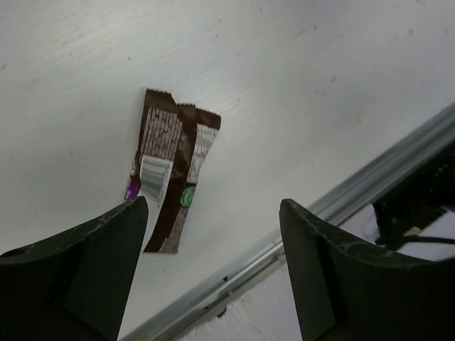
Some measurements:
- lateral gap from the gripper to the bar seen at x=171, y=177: 3.1 cm left
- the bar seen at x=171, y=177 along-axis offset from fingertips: 4.1 cm
